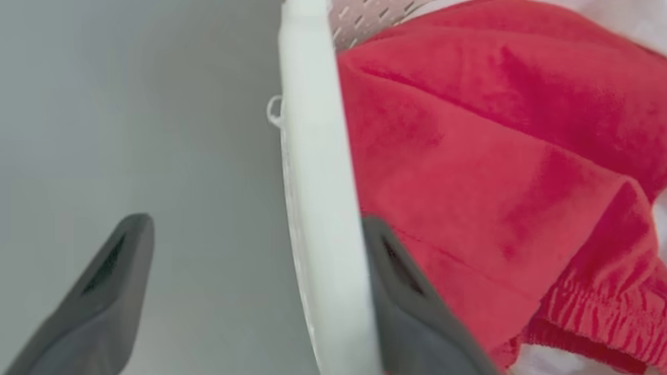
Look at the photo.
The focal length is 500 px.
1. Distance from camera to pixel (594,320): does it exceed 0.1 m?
Yes
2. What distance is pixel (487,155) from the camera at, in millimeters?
168 mm
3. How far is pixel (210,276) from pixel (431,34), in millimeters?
136 mm
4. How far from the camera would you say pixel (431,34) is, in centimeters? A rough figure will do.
17 cm
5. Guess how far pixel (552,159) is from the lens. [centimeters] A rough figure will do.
17 cm
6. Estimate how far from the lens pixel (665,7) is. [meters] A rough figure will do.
0.19 m
